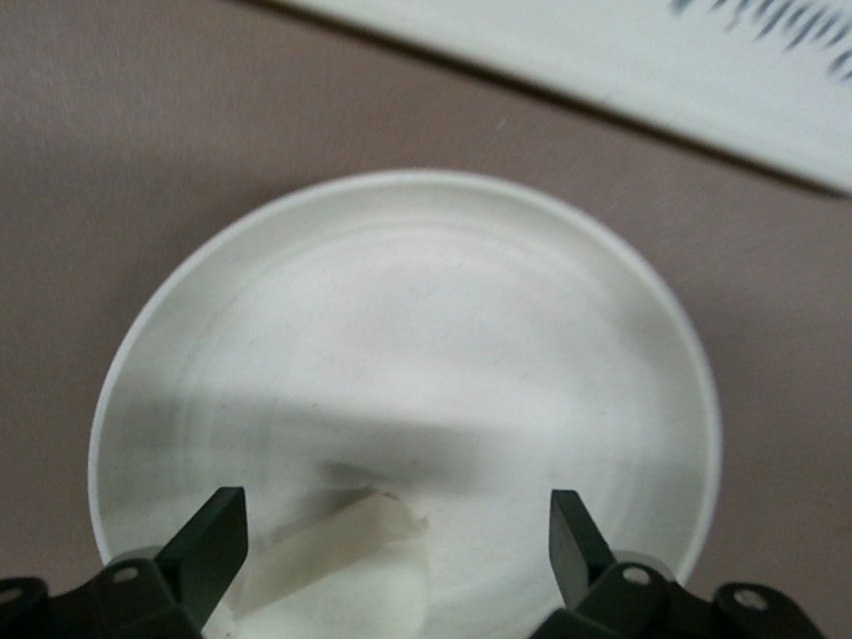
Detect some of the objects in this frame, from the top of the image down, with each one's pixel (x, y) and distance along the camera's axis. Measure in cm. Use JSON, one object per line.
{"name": "white board", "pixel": [768, 83], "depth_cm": 16.3}
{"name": "white plate", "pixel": [466, 349], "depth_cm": 17.9}
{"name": "pale yellow object", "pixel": [357, 531], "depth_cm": 18.3}

